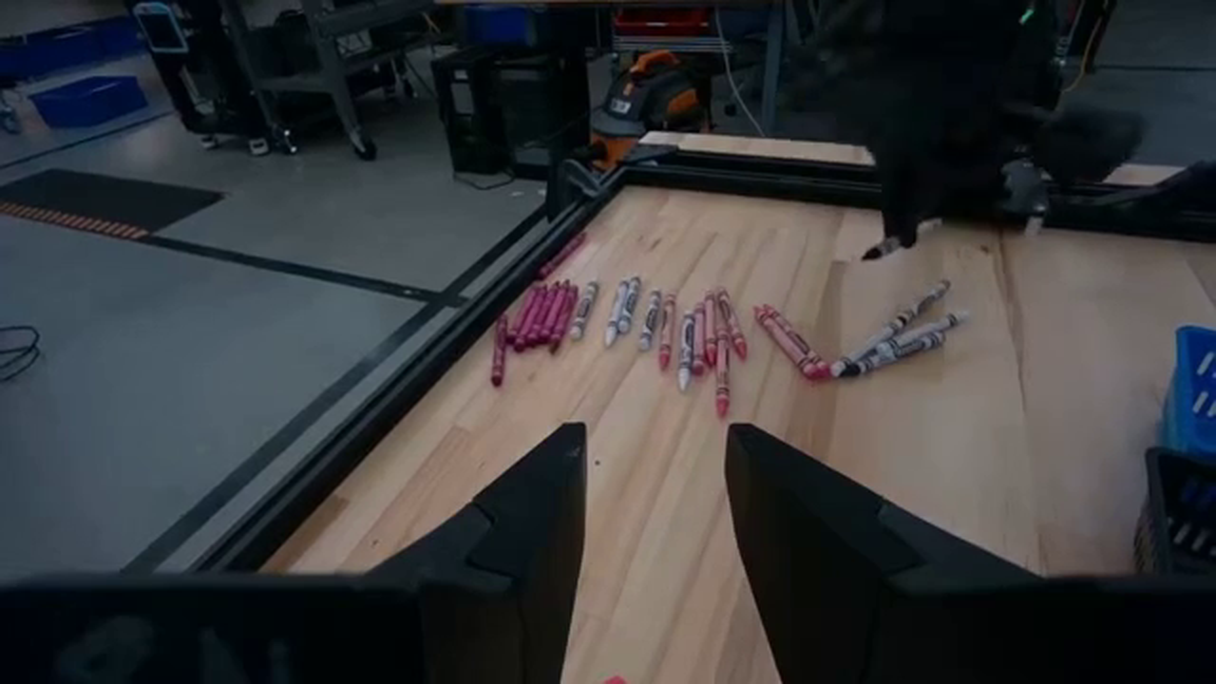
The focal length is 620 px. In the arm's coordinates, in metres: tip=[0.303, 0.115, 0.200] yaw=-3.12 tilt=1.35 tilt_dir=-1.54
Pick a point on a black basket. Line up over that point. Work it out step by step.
Black basket: pixel (1175, 531)
Going straight down, the gripper lands: below the image
Error right in the image ~ 0.256 m
Error up in the image ~ 0.123 m
Image right, in the arm's axes = (cos(yaw), sin(yaw)) = (cos(-3.12), sin(-3.12)) = (-1.000, -0.022)
Image up, in the arm's axes = (-sin(yaw), cos(yaw)) = (0.022, -1.000)
Move = error right * image right + error up * image up = 0.256 * (-1.000, -0.022) + 0.123 * (0.022, -1.000) = (-0.253, -0.129) m
Target = tip + move = (0.303, 0.115) + (-0.253, -0.129) = (0.050, -0.014) m
Length of the move = sqrt((-0.253)**2 + (-0.129)**2) = 0.284 m
Already lined up (within 0.02 m)? 0.284 >= 0.02, so no
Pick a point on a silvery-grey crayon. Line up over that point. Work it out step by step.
Silvery-grey crayon: pixel (656, 295)
Going straight down, the gripper lands: below the image
Error right in the image ~ 0.016 m
Error up in the image ~ 0.381 m
Image right, in the arm's axes = (cos(yaw), sin(yaw)) = (cos(-3.12), sin(-3.12)) = (-1.000, -0.022)
Image up, in the arm's axes = (-sin(yaw), cos(yaw)) = (0.022, -1.000)
Move = error right * image right + error up * image up = 0.016 * (-1.000, -0.022) + 0.381 * (0.022, -1.000) = (-0.008, -0.381) m
Target = tip + move = (0.303, 0.115) + (-0.008, -0.381) = (0.295, -0.266) m
Length of the move = sqrt((-0.008)**2 + (-0.381)**2) = 0.381 m
Already lined up (within 0.02 m)? 0.381 >= 0.02, so no
